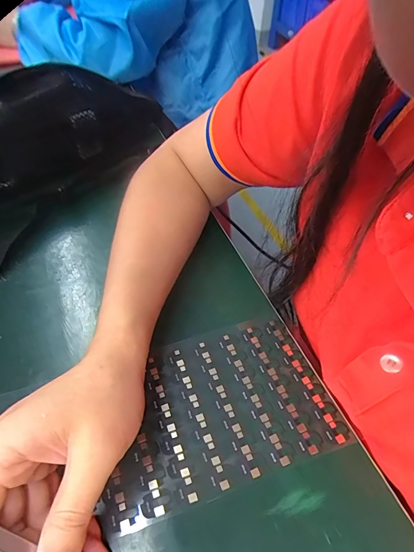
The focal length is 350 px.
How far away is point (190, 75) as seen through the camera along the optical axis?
2.394 feet

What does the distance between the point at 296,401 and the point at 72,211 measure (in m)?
0.303

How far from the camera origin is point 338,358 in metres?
0.237

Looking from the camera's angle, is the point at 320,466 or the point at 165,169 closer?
the point at 320,466

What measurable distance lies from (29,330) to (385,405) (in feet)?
0.871

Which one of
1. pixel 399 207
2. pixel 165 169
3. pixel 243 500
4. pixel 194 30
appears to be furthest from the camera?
pixel 194 30

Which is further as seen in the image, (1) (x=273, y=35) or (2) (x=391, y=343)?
(1) (x=273, y=35)

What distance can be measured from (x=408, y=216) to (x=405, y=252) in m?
0.018

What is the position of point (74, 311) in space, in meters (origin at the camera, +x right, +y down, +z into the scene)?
(-0.113, 0.031, 0.291)

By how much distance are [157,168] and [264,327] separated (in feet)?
0.563

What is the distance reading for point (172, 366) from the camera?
0.259 meters

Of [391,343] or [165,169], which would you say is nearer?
[391,343]

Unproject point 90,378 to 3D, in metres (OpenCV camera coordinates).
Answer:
(-0.062, 0.055, 0.181)

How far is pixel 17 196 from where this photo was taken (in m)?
0.374

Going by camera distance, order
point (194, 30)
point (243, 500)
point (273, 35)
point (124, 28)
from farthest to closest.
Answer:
point (273, 35) → point (194, 30) → point (124, 28) → point (243, 500)

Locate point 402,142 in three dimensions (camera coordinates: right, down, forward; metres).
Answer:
(0.101, -0.068, 0.189)

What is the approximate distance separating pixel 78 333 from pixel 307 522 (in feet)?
0.678

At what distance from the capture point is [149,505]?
7.74 inches

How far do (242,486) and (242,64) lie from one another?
30.49 inches

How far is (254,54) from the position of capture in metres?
0.753

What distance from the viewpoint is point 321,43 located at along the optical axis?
0.739ft

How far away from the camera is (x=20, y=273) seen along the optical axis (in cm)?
32.0

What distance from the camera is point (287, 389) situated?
9.82 inches
